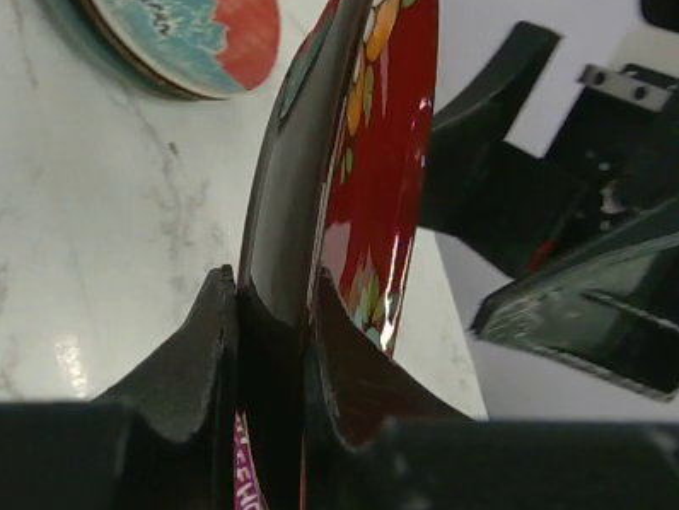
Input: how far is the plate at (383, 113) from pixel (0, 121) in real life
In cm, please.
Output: 30.1 centimeters
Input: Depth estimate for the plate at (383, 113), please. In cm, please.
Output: 19.3 centimeters
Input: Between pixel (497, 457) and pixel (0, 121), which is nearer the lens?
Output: pixel (497, 457)
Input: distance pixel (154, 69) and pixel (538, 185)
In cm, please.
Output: 28.6 centimeters
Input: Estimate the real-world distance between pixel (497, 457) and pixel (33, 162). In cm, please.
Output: 42.7 centimeters
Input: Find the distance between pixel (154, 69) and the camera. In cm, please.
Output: 44.8 centimeters
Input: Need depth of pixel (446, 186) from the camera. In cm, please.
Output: 29.0 centimeters
